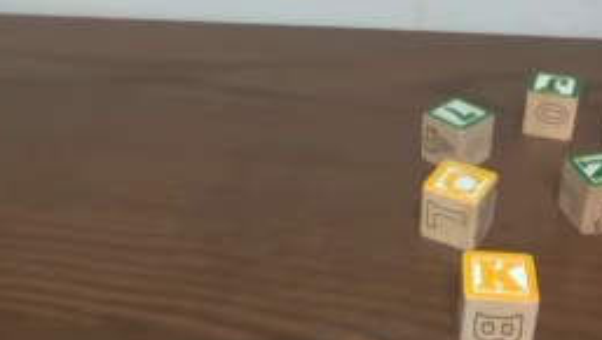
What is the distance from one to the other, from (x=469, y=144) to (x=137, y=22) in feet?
1.14

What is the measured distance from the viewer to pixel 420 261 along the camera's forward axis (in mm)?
372

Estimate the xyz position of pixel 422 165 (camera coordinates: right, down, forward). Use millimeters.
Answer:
(71, -3, 444)

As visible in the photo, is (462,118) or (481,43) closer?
(462,118)

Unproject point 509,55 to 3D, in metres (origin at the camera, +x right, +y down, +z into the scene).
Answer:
(0.157, -0.087, 0.569)

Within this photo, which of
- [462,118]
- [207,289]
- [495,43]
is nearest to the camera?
[207,289]

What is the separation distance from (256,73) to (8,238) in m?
0.22

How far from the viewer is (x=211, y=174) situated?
0.45m

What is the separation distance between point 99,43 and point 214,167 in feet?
0.74

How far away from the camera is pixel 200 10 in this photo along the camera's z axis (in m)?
0.65

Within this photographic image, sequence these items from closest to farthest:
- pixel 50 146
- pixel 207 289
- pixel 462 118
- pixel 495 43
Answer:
pixel 207 289 < pixel 462 118 < pixel 50 146 < pixel 495 43

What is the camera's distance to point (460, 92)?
52.0 centimetres

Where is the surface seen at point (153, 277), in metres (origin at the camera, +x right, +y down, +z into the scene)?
(-0.071, 0.052, 0.371)

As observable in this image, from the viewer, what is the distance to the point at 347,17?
62.3 cm

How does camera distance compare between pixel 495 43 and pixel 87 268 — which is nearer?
pixel 87 268

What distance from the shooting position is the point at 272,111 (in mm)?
508

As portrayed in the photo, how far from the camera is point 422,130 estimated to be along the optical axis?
478 mm

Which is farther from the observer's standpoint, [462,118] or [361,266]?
[462,118]

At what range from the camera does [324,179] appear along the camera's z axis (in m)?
0.44

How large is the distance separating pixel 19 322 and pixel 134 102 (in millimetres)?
213

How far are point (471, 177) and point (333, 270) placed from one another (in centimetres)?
8.3

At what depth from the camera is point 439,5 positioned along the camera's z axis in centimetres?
60.1

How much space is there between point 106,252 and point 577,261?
0.23 m
